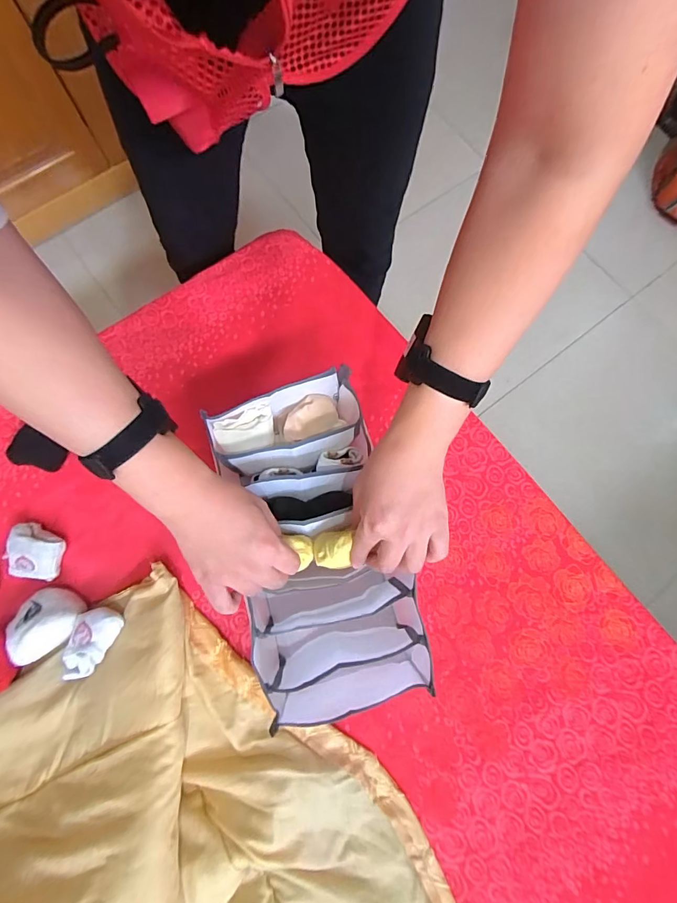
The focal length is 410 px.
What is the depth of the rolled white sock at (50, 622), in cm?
50.2
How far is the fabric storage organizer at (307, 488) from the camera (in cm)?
49.7
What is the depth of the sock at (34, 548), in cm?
53.5
